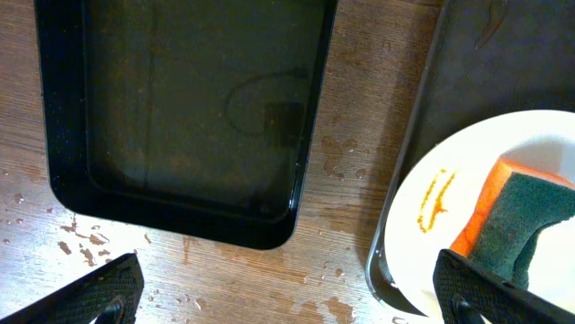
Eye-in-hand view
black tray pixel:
180,107
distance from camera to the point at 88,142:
246 mm
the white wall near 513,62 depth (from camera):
Not in frame
